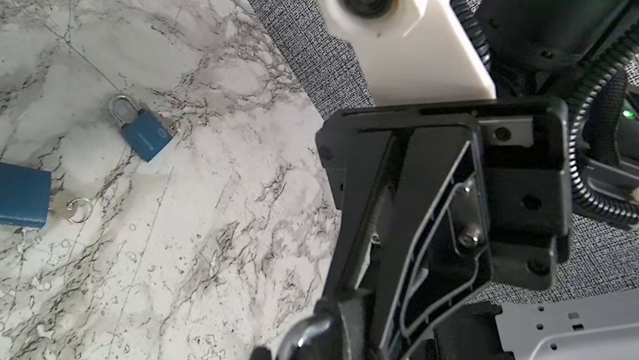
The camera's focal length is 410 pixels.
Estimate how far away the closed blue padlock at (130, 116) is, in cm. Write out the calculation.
Actual size ≈ 6.5 cm
Opposite edges: (113, 97), (161, 150)
Apparent size = √((161 − 113)² + (150 − 97)²) = 72 px
Distance = focal length × actual size ÷ apparent size = 410 × 6.5 ÷ 72 = 37.0 cm
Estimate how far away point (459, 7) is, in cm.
16.3
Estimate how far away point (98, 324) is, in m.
0.278
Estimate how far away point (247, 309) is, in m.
0.379
